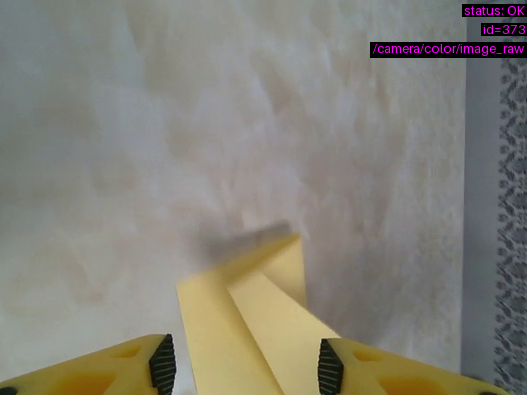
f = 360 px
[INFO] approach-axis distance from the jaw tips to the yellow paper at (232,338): 82mm.
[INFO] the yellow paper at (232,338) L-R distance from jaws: 8mm to the left.
